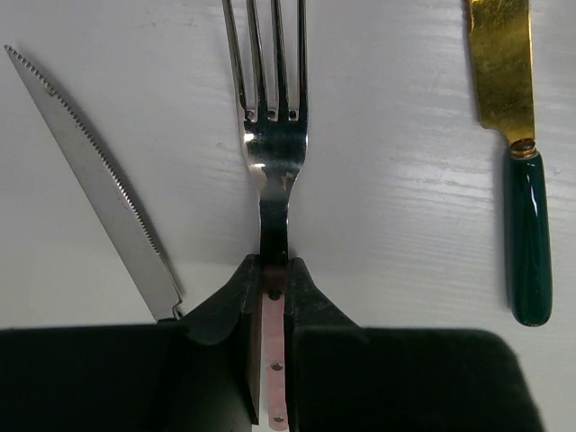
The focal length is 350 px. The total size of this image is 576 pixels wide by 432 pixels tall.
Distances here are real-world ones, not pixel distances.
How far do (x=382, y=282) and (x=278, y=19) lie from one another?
0.356 feet

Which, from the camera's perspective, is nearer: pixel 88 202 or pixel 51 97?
pixel 51 97

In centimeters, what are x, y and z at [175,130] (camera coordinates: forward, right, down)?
(12.3, -4.0, -3.2)

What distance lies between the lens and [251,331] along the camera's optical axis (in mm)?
80

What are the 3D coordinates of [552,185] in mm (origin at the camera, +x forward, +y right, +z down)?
(127, 96, -13)

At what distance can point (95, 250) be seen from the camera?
15.0 centimetres

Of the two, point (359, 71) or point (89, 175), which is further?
point (89, 175)

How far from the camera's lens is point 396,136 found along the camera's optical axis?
0.121 meters

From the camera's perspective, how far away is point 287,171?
0.124m

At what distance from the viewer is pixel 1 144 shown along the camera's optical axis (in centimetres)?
12.8

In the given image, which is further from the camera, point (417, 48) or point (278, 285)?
point (278, 285)

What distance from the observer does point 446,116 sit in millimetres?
117

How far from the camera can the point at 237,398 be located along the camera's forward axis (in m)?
0.064

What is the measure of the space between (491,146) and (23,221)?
0.604 ft

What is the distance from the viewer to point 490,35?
10.2 centimetres

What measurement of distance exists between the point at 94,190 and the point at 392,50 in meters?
0.118

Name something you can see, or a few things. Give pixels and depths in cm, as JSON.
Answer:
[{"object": "serrated knife", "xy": [90, 171], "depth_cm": 13.1}, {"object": "pink-handled fork", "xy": [273, 136], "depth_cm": 11.8}, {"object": "gold-bladed knife", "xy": [515, 162], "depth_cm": 12.0}]

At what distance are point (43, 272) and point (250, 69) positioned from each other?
0.430 ft
